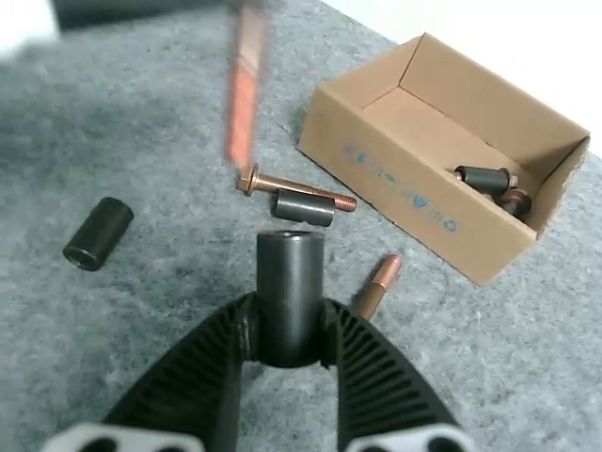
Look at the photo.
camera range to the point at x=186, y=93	0.303 m.
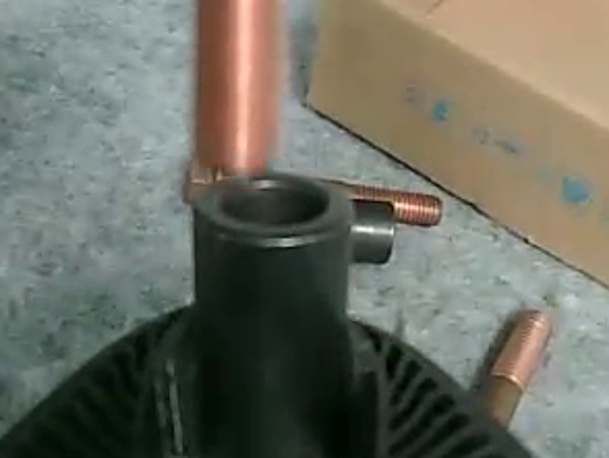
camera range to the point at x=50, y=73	0.301 m.
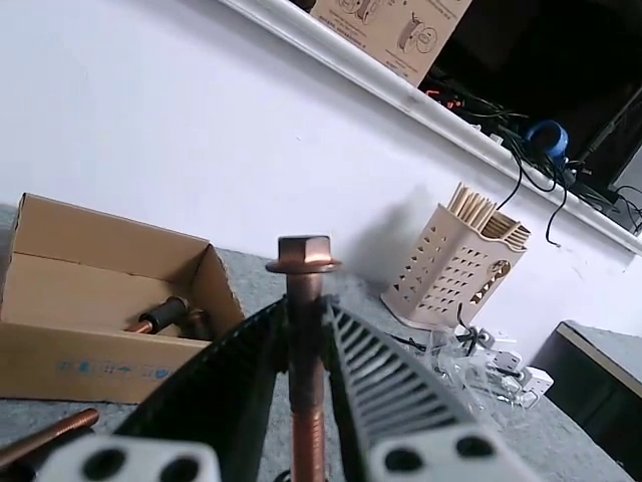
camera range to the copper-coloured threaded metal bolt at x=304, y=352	0.116 m.
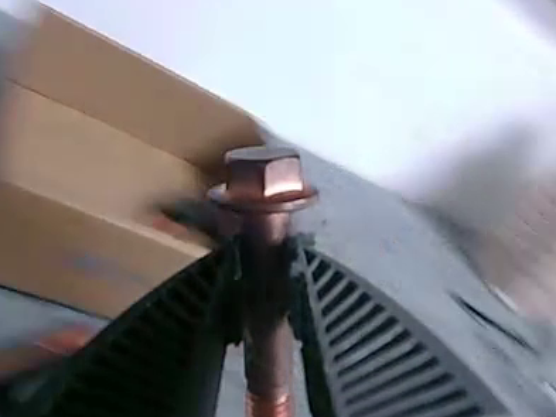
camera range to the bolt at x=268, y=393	0.125 m.
